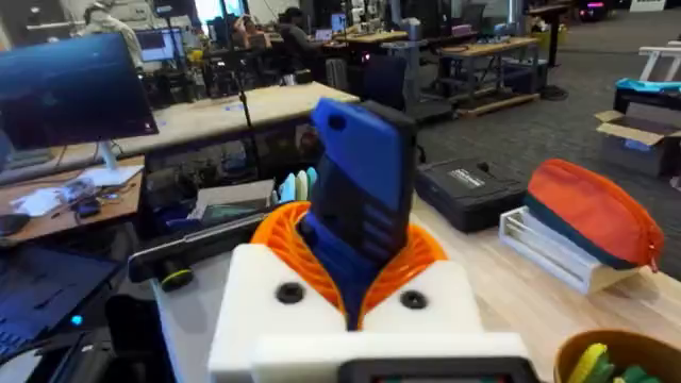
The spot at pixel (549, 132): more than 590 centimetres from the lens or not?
no
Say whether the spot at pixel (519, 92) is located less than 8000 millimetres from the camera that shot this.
yes
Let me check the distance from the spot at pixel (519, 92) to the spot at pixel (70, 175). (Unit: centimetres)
approx. 430.3 centimetres
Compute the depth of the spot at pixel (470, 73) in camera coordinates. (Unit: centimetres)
approx. 401.0 centimetres
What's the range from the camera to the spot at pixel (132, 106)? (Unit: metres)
approx. 1.144 metres
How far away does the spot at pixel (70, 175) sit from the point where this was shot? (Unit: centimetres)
approx. 132.1 centimetres
